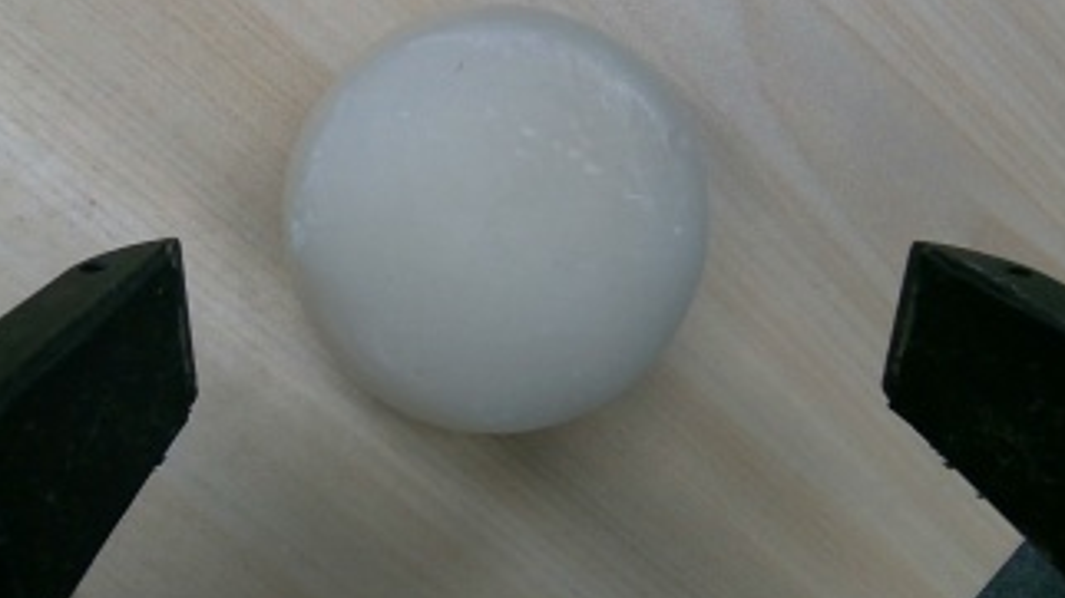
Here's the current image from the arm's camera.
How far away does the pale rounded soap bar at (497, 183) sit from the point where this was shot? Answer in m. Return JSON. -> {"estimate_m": 0.101}
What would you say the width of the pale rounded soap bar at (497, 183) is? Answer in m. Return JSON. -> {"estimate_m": 0.061}
